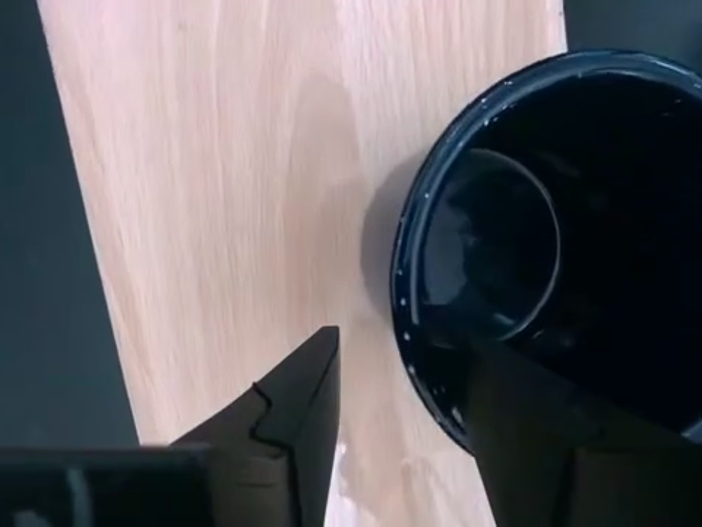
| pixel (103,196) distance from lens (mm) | 183 |
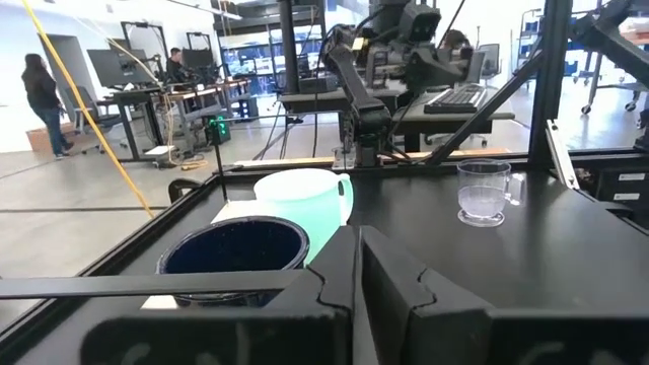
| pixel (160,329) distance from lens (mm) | 35 |
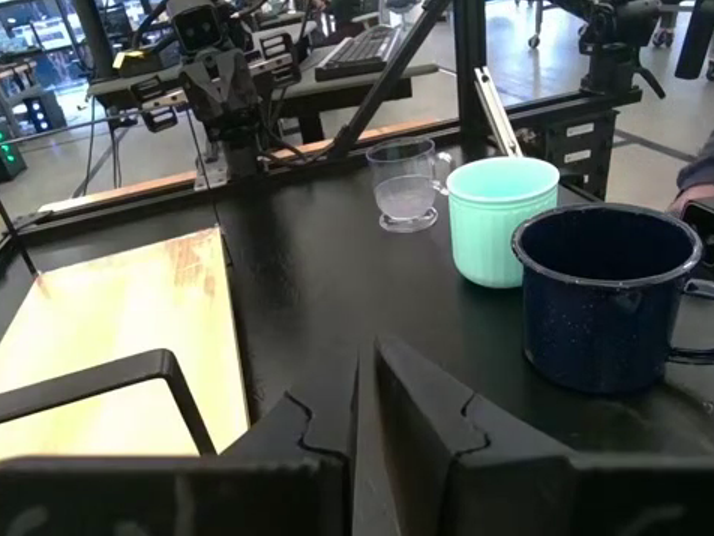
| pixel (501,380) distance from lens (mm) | 350 |
